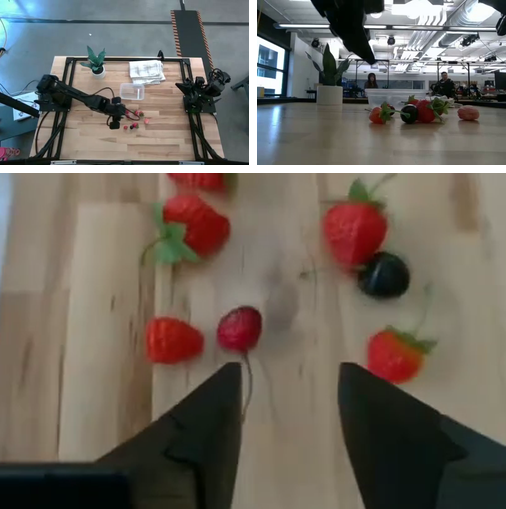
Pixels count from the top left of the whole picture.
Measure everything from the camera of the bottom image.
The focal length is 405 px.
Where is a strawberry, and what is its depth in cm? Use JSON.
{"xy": [356, 228], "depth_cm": 19.5}
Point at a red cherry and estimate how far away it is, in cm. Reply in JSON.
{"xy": [238, 329], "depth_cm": 19.7}
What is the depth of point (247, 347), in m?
0.20
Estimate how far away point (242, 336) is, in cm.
19.7
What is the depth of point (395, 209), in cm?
22.6
